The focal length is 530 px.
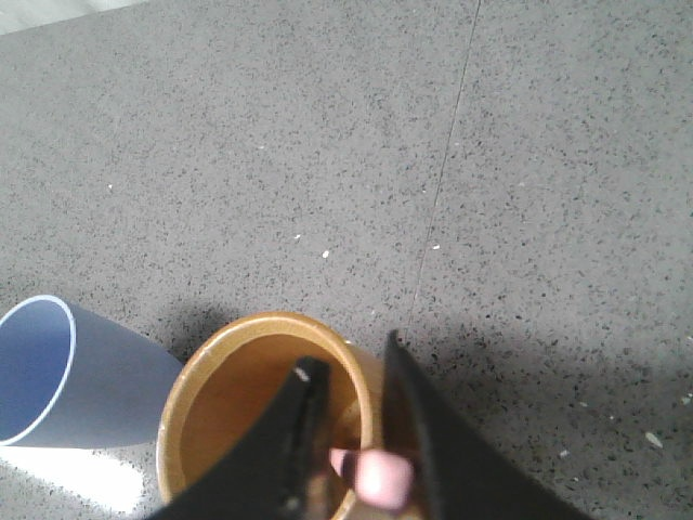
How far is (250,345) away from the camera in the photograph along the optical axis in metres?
0.20

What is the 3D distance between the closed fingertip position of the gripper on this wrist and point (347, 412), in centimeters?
15.1

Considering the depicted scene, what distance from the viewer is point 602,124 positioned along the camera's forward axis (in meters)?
0.31

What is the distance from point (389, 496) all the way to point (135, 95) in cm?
53.0

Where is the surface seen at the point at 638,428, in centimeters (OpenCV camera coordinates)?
(13.4, 8.2, 24.4)

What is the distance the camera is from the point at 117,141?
517 mm

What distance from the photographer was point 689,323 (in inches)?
9.94

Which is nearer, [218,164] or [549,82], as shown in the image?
[549,82]

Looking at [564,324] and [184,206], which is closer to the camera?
[564,324]

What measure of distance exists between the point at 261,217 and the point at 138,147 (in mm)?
179

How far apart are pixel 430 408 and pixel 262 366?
13.9cm

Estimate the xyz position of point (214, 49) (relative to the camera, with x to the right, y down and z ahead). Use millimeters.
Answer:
(-122, -188, 510)

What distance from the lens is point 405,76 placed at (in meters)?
0.39

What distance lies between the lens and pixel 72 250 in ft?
1.56

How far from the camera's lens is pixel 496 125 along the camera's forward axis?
34.3 cm

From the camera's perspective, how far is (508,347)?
0.926 ft

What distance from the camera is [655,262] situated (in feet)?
0.88

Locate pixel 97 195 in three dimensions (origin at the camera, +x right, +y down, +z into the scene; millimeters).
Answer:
(-225, -48, 494)

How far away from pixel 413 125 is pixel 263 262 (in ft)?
0.47

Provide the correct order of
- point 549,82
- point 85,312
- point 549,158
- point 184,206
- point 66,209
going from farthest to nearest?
point 66,209 → point 184,206 → point 549,82 → point 549,158 → point 85,312

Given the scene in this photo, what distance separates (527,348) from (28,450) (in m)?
0.36

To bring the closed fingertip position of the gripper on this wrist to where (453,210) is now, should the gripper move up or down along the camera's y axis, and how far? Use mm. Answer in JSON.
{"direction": "up", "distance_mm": 55}

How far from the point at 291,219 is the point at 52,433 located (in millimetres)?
194

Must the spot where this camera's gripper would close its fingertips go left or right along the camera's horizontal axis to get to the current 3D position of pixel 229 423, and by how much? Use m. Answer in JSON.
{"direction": "left", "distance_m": 0.048}

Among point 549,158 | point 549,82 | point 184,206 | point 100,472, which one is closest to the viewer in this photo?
point 549,158

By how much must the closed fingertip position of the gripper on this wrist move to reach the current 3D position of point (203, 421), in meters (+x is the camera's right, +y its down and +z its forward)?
(-0.056, 0.033, 0.085)

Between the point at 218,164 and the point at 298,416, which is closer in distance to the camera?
the point at 298,416
